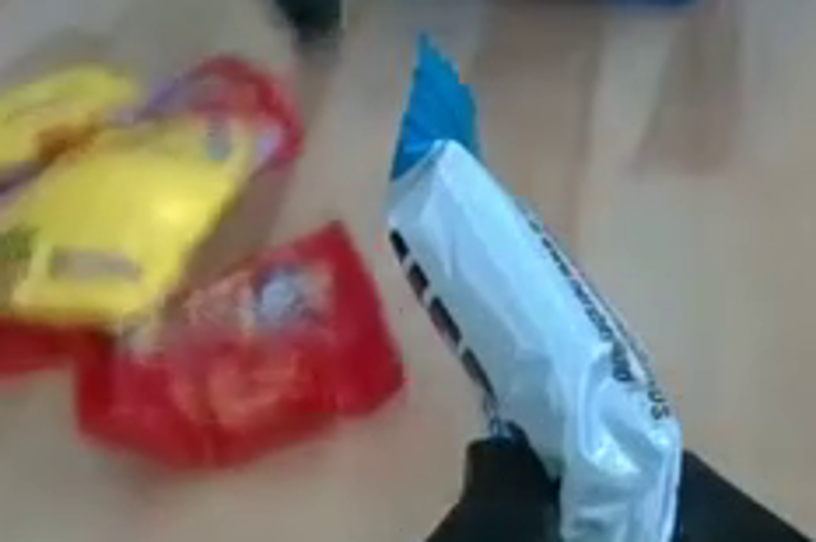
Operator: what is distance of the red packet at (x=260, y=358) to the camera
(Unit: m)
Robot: 0.263
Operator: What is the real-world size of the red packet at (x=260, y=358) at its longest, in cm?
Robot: 7.3
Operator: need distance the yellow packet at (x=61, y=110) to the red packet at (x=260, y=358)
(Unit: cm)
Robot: 12.3
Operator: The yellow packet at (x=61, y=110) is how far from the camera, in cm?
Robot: 33.2
